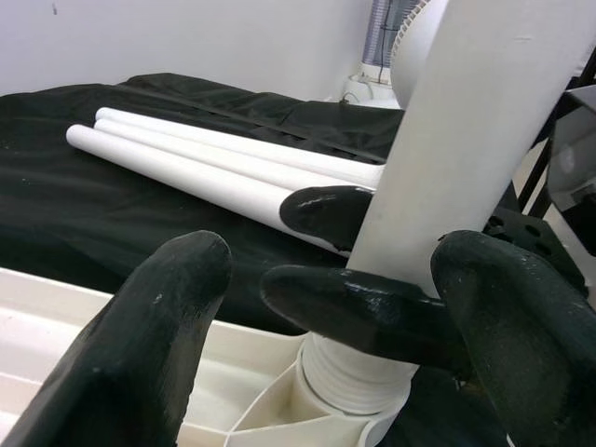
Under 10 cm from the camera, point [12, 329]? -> no
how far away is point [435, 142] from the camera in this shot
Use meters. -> ~0.105 m
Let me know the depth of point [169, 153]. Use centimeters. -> ~39.2 cm
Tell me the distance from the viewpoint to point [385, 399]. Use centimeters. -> ~16.6 cm
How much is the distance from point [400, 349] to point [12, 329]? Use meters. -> ~0.258 m
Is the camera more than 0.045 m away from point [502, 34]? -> yes
